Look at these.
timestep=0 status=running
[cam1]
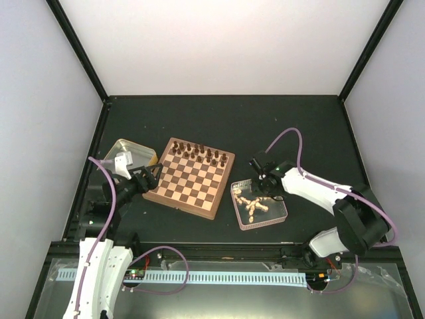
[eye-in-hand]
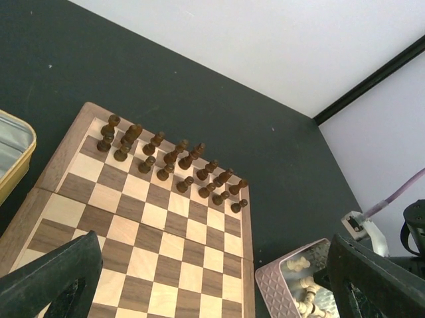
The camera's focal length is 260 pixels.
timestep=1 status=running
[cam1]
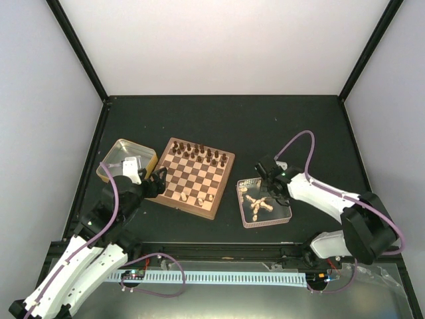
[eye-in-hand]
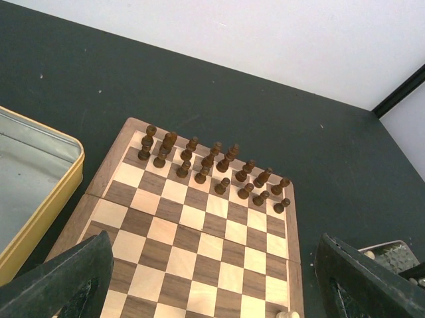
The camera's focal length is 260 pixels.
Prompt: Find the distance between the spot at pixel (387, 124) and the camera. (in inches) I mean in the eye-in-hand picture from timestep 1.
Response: About 34.2 inches.

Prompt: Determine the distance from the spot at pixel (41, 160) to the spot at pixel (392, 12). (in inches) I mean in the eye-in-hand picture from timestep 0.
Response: About 33.3 inches.

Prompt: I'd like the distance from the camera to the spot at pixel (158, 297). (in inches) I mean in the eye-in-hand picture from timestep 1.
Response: About 10.2 inches.

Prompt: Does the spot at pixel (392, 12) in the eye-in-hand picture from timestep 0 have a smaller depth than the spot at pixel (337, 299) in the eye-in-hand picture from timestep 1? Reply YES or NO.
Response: NO.

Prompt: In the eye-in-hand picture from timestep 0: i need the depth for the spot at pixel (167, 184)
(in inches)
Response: About 14.0 inches.

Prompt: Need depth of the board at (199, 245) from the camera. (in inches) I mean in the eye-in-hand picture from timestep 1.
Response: About 12.2 inches.

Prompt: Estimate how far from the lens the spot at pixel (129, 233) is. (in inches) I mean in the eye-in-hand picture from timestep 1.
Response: About 11.2 inches.

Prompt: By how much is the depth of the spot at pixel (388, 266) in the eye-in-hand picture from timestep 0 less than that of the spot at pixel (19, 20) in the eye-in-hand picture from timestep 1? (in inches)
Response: 15.5 inches.

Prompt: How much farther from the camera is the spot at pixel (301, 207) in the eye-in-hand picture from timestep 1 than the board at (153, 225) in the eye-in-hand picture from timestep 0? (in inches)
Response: 5.7 inches.

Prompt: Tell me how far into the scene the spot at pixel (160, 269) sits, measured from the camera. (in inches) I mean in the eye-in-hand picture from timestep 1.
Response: About 10.9 inches.

